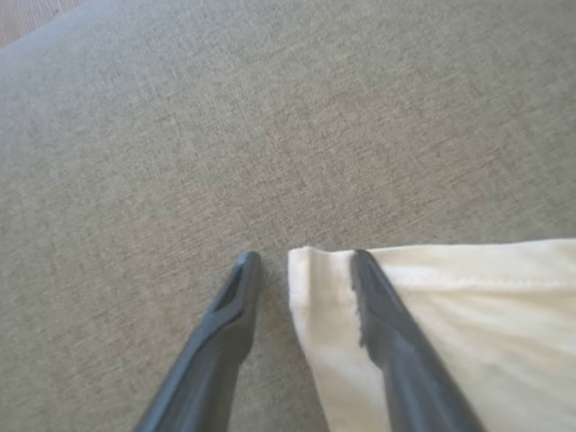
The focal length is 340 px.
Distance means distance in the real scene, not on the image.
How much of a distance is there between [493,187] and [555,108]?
3.2 centimetres

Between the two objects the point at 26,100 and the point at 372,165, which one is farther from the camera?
the point at 26,100

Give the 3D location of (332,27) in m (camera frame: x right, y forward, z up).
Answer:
(0.014, 0.108, 0.060)

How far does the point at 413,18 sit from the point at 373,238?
0.234 feet

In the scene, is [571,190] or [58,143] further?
[58,143]

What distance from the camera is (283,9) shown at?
114 mm

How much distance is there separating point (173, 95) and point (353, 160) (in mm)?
61

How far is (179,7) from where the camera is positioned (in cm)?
12.1

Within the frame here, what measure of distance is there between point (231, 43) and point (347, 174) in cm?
5.9

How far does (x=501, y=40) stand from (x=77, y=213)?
0.142 m

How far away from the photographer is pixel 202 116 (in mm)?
107

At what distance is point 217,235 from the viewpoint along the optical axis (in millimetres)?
98

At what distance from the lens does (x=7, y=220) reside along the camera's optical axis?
0.364ft

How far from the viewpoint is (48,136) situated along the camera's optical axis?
0.116 meters

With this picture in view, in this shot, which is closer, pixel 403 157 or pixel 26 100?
pixel 403 157

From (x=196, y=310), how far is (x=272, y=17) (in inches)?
3.79

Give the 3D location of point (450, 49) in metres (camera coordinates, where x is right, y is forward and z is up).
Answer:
(0.050, 0.102, 0.052)

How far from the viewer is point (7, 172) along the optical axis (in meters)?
0.115

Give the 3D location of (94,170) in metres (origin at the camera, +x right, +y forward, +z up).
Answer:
(-0.061, 0.110, 0.014)

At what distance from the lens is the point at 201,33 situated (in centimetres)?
11.6

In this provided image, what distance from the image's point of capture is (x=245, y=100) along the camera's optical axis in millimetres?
105
